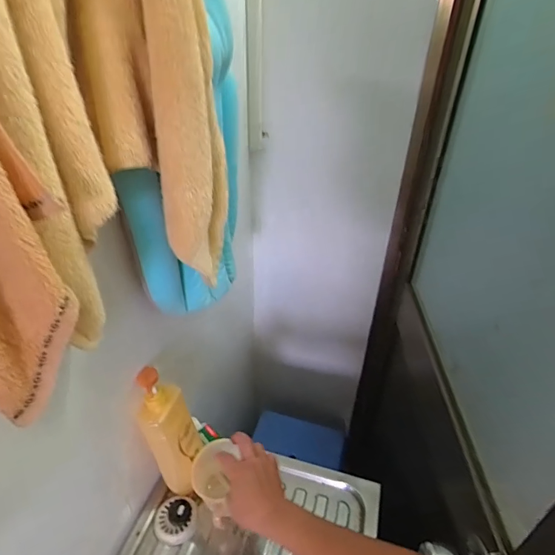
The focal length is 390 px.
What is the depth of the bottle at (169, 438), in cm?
64.1
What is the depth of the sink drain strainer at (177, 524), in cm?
65.4
